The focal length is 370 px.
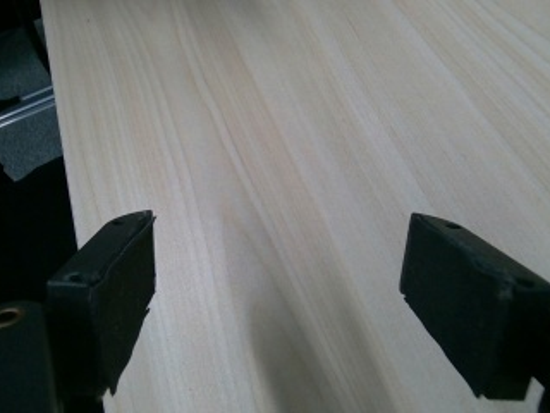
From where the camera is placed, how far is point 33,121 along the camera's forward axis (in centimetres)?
102.8

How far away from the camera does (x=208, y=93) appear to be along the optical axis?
0.189 m

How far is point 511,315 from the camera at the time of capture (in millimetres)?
69

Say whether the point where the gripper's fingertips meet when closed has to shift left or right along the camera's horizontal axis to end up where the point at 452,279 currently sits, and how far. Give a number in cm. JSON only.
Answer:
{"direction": "right", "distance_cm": 3.9}

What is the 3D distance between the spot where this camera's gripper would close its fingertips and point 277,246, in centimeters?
4.3

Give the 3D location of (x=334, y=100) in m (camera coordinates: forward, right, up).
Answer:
(0.178, 0.027, 0.050)

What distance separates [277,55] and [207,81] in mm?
39

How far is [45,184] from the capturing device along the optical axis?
0.296 metres

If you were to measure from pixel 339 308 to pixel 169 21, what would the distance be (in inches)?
7.23

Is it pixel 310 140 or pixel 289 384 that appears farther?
pixel 310 140

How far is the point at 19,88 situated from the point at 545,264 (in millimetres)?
1342

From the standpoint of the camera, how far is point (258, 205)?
163 mm

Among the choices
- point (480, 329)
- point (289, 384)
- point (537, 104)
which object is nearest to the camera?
point (480, 329)

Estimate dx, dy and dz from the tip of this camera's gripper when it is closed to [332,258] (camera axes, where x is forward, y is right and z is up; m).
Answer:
(0.037, 0.024, -0.014)

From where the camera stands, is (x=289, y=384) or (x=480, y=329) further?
(x=289, y=384)

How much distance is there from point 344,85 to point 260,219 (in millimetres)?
77

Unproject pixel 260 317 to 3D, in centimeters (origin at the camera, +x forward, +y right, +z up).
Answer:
(14.5, -0.6, -4.3)

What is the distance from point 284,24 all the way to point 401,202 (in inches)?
4.52

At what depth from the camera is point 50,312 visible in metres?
0.062

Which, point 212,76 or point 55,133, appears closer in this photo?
point 212,76

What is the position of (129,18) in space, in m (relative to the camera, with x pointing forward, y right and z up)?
(0.218, -0.088, 0.114)

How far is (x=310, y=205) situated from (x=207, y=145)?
5.8 centimetres

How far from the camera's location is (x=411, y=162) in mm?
162

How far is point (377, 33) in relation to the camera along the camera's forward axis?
0.190m

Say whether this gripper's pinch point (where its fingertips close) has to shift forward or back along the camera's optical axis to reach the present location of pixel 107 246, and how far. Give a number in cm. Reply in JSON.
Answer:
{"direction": "back", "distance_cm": 3.7}

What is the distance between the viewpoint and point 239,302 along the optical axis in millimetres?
148

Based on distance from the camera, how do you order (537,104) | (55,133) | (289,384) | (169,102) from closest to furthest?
1. (289,384)
2. (537,104)
3. (169,102)
4. (55,133)
